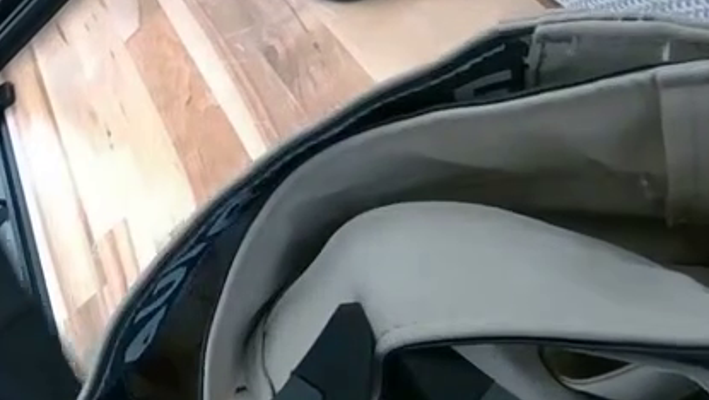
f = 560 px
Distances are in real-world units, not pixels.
dist the spot at pixel column 4, row 303 to the spot at pixel column 12, row 294 ... 4 mm
depth at the spot at pixel column 12, row 294 ... 166 mm
measured distance the spot at pixel column 484, row 147 to the spot at pixel column 96, row 241 ... 342 mm
the spot at pixel column 627, row 238 camera distance ... 127 mm
the spot at pixel column 484, row 147 depth from viewpoint ... 117 mm
